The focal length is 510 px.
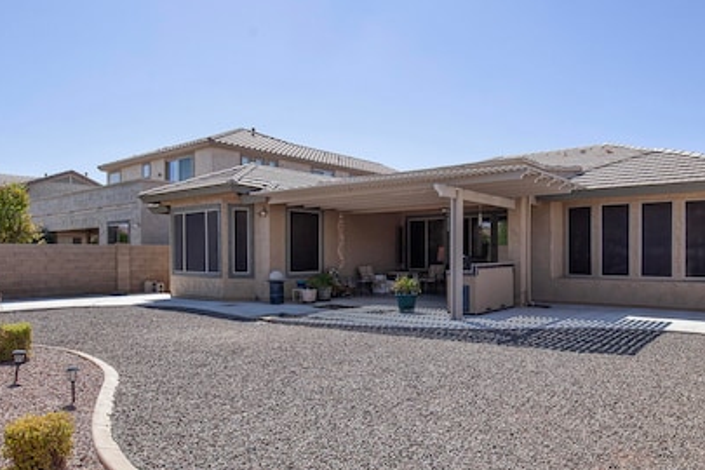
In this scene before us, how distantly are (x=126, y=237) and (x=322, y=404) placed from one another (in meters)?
21.1

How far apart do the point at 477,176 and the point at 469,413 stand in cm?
628

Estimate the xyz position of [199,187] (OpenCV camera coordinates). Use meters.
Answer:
(-4.31, -1.35, 15.41)

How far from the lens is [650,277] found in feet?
39.1

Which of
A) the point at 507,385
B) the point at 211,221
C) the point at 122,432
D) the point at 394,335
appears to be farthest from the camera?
the point at 211,221

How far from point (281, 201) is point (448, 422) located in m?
10.1

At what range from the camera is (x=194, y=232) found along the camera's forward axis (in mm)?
16632

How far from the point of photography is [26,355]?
7.78 m

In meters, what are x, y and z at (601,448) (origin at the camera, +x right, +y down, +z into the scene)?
(1.95, 1.67, 3.77)

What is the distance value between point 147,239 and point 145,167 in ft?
23.3

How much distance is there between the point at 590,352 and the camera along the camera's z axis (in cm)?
726

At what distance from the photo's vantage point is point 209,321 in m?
12.0

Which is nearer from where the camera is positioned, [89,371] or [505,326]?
[89,371]

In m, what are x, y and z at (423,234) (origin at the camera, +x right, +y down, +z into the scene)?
(2.58, -0.02, 17.96)

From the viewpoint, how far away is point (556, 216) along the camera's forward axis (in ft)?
43.7

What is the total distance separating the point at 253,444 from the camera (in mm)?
4204

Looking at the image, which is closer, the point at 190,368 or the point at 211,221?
the point at 190,368

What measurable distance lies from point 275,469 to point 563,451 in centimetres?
216

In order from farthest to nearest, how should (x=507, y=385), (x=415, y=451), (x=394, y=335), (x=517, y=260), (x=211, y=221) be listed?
1. (x=211, y=221)
2. (x=517, y=260)
3. (x=394, y=335)
4. (x=507, y=385)
5. (x=415, y=451)

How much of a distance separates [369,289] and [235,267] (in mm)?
4244

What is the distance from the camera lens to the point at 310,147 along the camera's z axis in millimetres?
30941

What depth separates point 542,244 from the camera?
13.5m

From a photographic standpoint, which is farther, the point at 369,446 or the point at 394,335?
the point at 394,335
